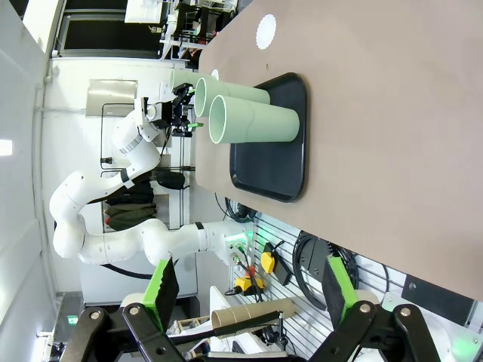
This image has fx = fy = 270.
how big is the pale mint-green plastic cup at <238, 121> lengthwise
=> 17.1 cm
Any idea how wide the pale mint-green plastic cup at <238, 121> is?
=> 7.3 cm
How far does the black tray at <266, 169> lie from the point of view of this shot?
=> 63.8 cm
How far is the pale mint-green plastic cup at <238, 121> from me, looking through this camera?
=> 44.8 cm
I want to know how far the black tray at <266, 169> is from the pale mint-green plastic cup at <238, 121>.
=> 21.0 cm
